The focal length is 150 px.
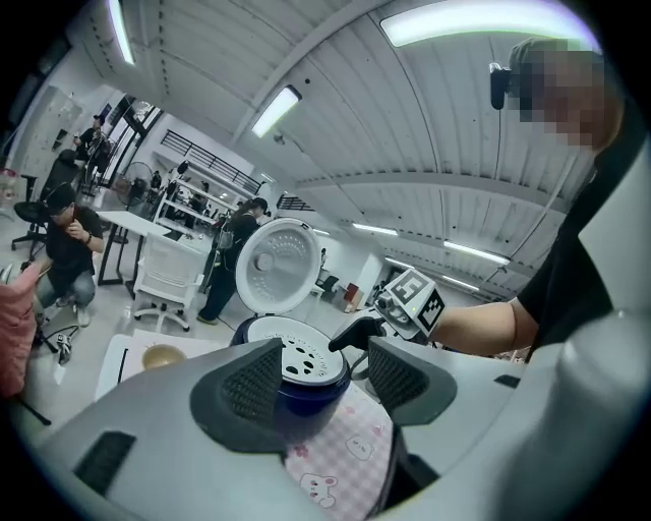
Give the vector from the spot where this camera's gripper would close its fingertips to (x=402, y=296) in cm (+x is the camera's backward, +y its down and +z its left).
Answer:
(-11.3, -0.3, -11.4)

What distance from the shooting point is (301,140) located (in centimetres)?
217.3

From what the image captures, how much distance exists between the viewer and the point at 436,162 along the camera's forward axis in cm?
144.2

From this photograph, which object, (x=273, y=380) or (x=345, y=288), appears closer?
(x=273, y=380)

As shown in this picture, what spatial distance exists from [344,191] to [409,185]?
4.797 ft

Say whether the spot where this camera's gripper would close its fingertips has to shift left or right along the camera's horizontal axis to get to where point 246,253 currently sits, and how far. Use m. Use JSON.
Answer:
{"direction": "left", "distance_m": 0.173}

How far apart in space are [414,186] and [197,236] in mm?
3428

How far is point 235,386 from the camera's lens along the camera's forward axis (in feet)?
0.16

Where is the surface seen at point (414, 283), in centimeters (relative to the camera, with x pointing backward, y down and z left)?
(-22.4, 3.0, -14.3)

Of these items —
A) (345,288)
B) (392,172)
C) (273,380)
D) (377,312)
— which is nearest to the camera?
(273,380)

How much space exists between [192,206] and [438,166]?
172.72 inches

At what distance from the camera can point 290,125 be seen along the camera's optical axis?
6.121 ft

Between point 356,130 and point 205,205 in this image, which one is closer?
point 356,130

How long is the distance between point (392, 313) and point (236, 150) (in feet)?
13.34

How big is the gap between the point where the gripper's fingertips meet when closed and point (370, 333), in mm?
177

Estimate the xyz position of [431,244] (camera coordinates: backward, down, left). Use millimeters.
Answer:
(-3276, -477, -2599)

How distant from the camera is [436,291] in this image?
19.8 cm

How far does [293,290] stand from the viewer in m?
0.46

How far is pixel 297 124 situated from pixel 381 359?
2.79m

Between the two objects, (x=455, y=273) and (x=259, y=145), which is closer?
(x=259, y=145)

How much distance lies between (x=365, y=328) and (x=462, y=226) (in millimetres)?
3313

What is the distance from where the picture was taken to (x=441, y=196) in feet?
6.41

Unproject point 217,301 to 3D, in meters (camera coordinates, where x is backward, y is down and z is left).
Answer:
(-1.557, 0.435, 1.246)

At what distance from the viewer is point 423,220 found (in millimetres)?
2838

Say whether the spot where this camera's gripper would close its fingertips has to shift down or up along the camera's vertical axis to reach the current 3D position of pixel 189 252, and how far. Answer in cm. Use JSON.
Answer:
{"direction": "up", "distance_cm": 13.8}

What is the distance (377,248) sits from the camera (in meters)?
4.72

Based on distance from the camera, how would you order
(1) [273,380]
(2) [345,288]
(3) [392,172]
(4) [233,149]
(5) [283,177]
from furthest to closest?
1. (2) [345,288]
2. (5) [283,177]
3. (4) [233,149]
4. (3) [392,172]
5. (1) [273,380]
